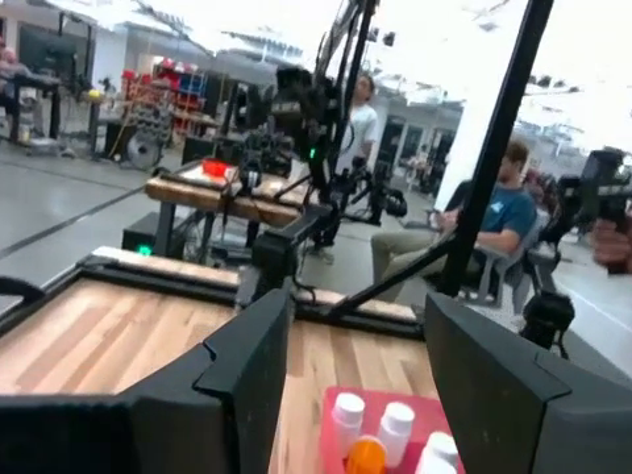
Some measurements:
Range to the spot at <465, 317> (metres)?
Close to 0.088 m.
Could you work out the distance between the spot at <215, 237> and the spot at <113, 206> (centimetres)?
roughly 155.5 cm
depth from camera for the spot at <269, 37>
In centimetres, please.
Depth: 472.0 cm.
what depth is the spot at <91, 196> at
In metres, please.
Maybe 4.274 m.
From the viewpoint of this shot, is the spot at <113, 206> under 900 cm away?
Yes
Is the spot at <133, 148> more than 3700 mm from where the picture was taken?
Yes
